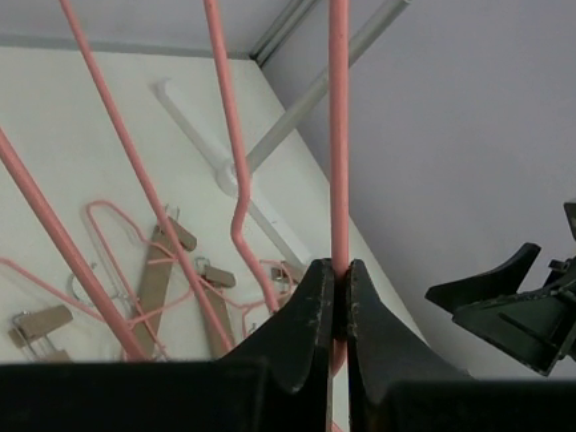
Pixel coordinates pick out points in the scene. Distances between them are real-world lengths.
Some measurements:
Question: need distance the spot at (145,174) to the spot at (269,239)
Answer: Approximately 20.6 cm

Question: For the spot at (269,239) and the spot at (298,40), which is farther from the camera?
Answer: The spot at (298,40)

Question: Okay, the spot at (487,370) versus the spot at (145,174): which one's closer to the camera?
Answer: The spot at (145,174)

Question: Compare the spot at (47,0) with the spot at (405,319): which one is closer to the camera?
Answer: The spot at (47,0)

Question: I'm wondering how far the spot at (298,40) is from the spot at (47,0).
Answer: Approximately 46.1 cm

